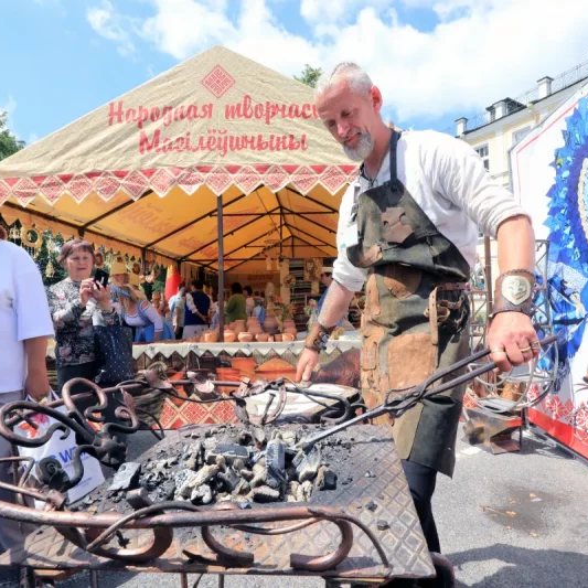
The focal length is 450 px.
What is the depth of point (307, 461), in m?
1.361
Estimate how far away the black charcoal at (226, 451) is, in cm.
142.6
